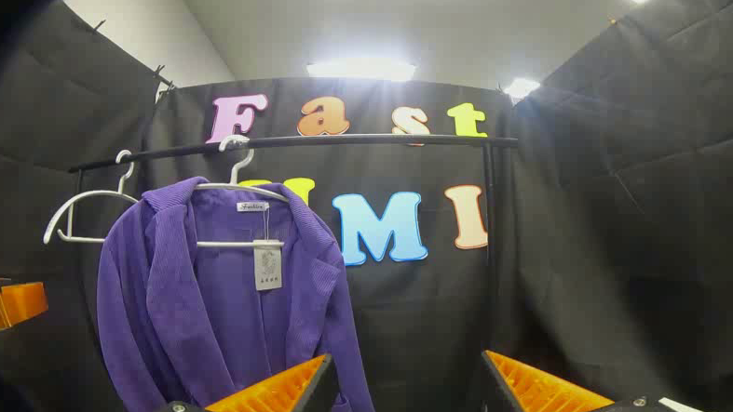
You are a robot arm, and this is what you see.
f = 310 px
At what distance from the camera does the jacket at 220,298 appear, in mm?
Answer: 404
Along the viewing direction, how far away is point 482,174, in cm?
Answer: 127.0
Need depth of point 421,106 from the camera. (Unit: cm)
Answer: 135.6
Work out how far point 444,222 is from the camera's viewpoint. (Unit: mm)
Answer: 1199
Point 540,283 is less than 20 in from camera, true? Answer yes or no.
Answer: no
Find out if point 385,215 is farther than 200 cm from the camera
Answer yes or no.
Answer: no
